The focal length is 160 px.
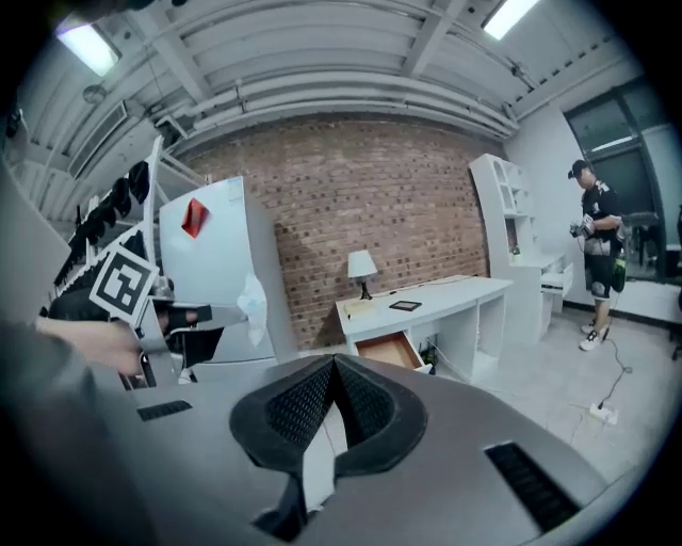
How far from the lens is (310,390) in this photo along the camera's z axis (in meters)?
0.08

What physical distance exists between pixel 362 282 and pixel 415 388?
3.726ft

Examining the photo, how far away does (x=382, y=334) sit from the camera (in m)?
0.77

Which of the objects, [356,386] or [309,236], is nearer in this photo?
[356,386]

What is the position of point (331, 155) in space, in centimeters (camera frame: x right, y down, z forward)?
(-5.1, -104.0, 120.8)

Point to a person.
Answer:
(594, 251)

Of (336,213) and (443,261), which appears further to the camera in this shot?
(443,261)

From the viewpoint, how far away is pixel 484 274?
144.5cm

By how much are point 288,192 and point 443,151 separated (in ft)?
5.56

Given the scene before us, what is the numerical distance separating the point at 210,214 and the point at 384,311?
991 millimetres

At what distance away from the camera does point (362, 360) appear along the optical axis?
0.10 m

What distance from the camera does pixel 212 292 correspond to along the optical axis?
0.61 metres

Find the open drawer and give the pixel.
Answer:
(390,350)

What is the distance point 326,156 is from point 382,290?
125.2 cm

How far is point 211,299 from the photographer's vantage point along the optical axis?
0.61 metres

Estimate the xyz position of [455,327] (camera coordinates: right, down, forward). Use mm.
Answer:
(903, 403, 1046)

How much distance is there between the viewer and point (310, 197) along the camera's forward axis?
121.8cm

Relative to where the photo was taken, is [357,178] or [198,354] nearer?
[198,354]

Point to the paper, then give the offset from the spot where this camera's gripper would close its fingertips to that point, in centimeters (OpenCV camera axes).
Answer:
(250, 296), offset (-11.5, -2.3, 10.4)

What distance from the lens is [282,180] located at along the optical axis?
1.18 metres
